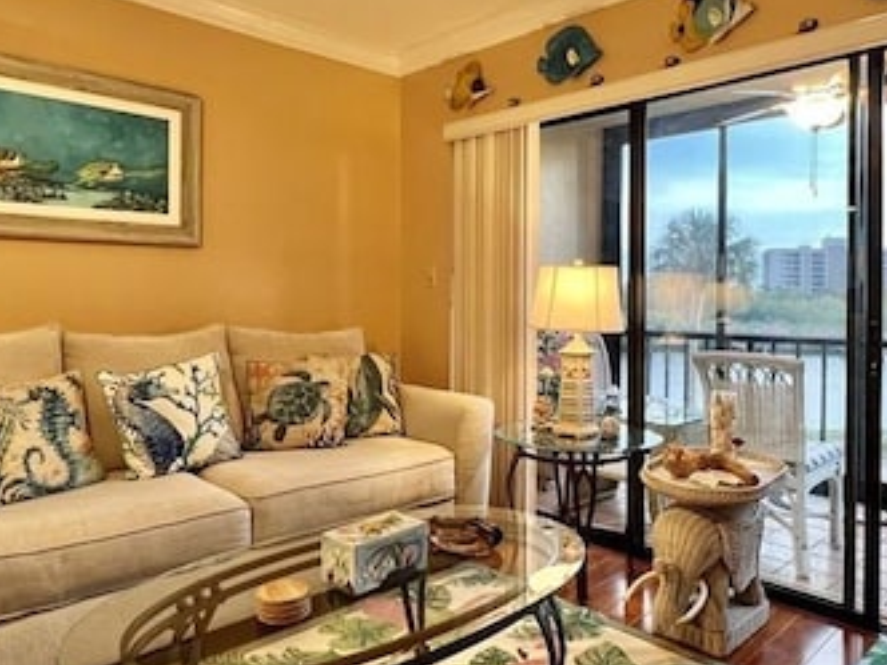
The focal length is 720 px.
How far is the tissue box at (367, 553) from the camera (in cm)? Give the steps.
Opposite edges: (320, 570), (429, 534)
True size: about 27.4 cm
Size in pixels = sqrt((429 - 320)^2 + (570 - 534)^2) = 115 px
Distance = focal length * true size / size in pixels = 720 * 27.4 / 115 = 171.5 cm
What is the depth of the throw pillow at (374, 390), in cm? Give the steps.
Opposite edges: (372, 351), (372, 437)
True size: about 37.8 cm
Size in pixels = 437 - 351 = 86 px
Distance = focal length * true size / size in pixels = 720 * 37.8 / 86 = 316.5 cm
